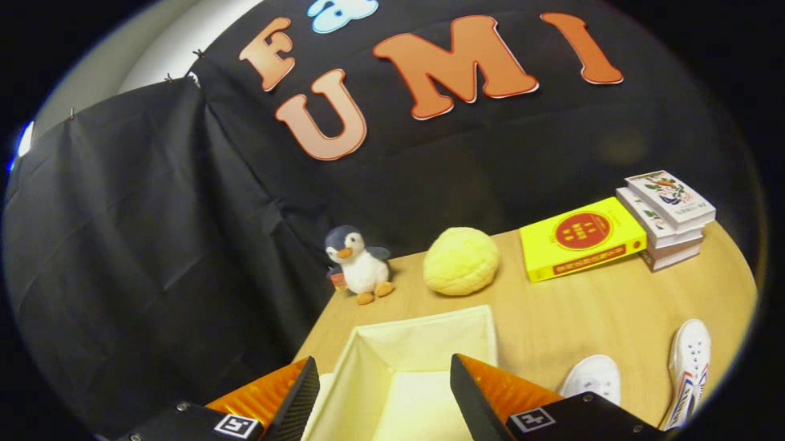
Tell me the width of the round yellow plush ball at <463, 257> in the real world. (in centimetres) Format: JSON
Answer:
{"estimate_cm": 15.5}
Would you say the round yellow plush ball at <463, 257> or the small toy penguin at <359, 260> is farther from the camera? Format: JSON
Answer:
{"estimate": "small toy penguin"}
